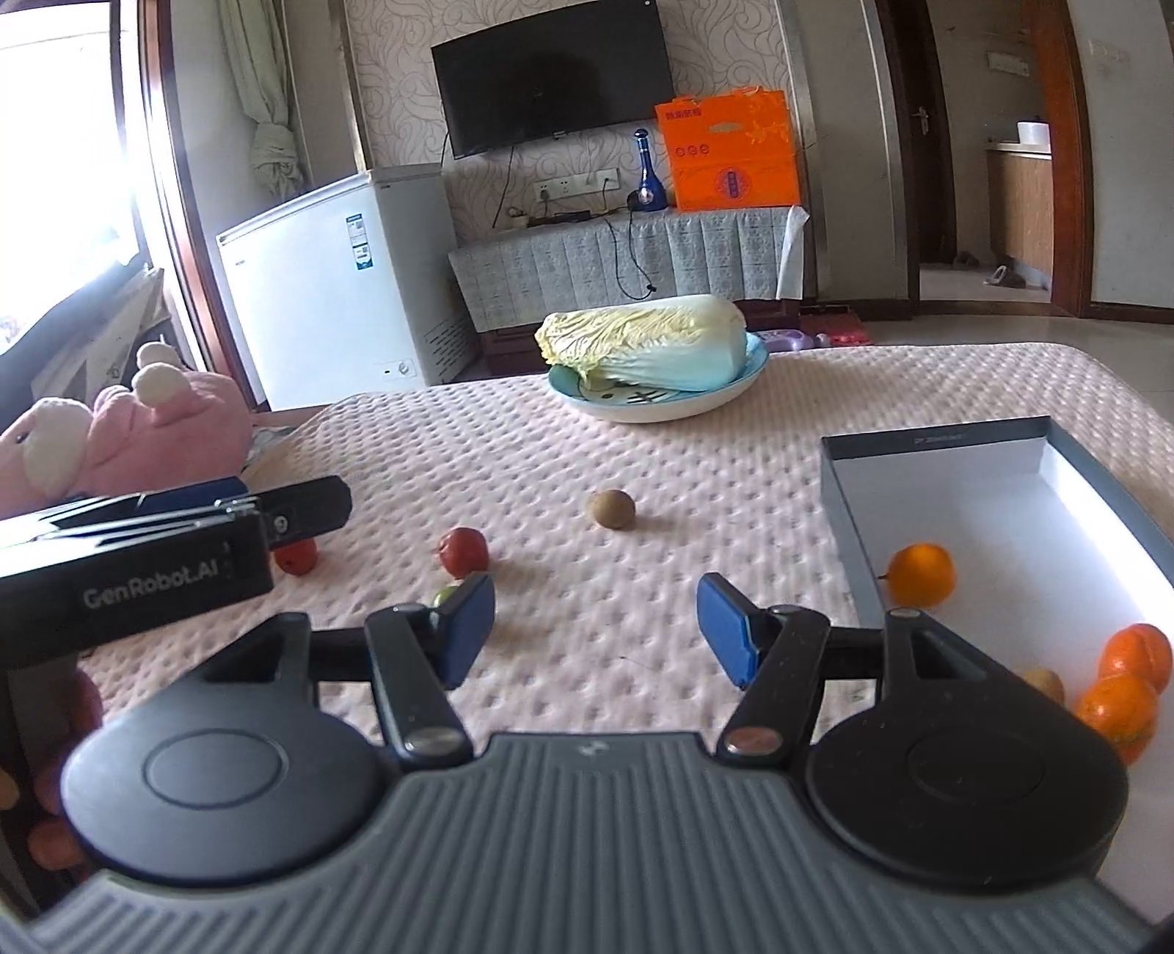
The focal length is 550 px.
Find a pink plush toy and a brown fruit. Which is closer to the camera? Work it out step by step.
Pink plush toy: pixel (147, 434), depth ≈ 39.6 cm
Brown fruit: pixel (610, 507), depth ≈ 32.7 cm
Depths: 32.7 < 39.6
Answer: brown fruit
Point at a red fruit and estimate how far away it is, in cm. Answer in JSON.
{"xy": [464, 551], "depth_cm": 30.4}
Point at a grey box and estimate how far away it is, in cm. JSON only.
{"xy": [938, 439], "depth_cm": 28.6}
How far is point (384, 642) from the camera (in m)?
0.078
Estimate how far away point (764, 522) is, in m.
0.310
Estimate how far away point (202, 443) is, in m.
0.428
